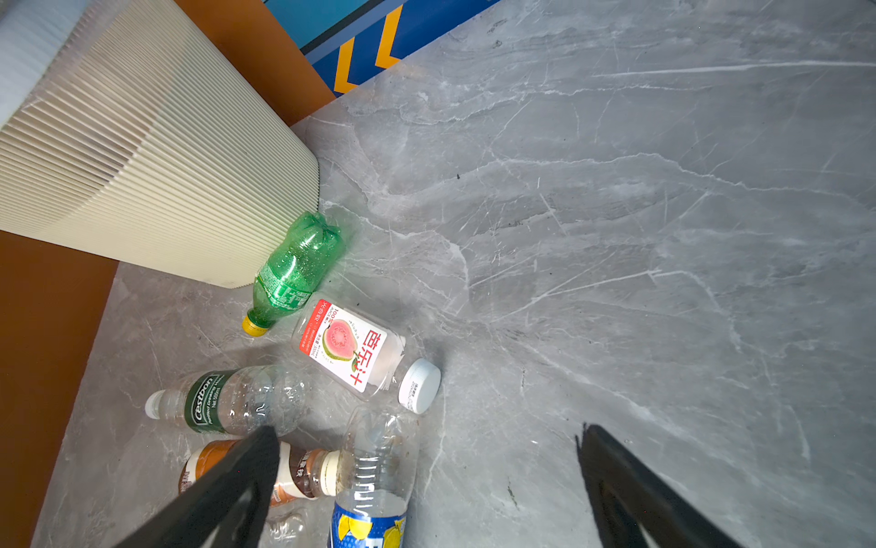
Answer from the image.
### Lateral alignment with the green-labelled bottle: which direction should the gripper move?
Left

### If the fingertips moved straight toward the cream ribbed bin at (156, 170) and could travel 5 inches, would they reach it?
Nope

### Quick one: in the image, is the cream ribbed bin at (156, 170) down or up from the green-labelled bottle?
Up

